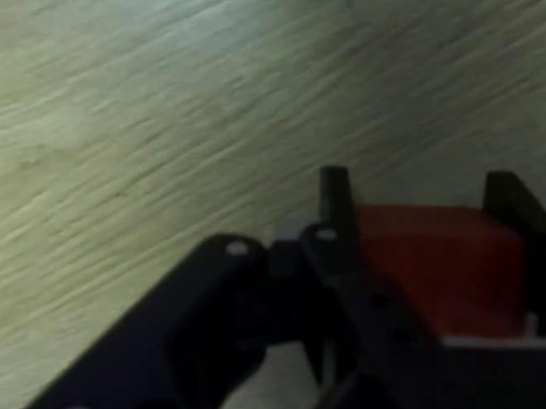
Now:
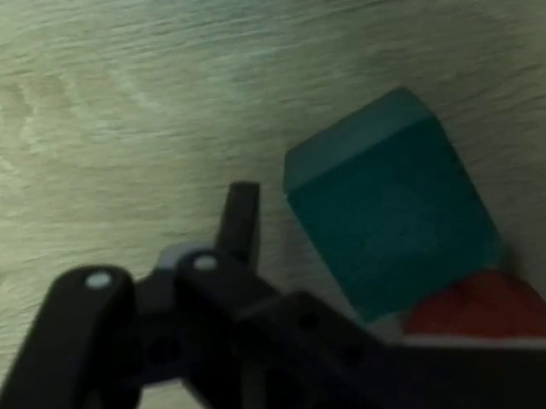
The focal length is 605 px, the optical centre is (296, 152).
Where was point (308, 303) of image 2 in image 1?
on the gripper
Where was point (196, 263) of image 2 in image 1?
on the gripper
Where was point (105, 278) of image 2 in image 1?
on the gripper
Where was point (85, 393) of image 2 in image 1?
on the gripper
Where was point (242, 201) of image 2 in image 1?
on the gripper
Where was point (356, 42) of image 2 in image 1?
out of view
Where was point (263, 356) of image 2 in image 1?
on the gripper
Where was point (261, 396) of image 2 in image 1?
on the gripper
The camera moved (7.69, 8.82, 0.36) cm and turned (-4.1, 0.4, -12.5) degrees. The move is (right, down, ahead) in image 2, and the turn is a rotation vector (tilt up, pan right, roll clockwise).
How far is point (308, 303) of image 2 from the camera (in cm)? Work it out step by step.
Match in image 1: it moves with the camera, so can't triangulate
Depth ~ 9.6 cm
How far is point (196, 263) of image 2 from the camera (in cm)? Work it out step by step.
Match in image 1: it moves with the camera, so can't triangulate
Depth ~ 11.4 cm
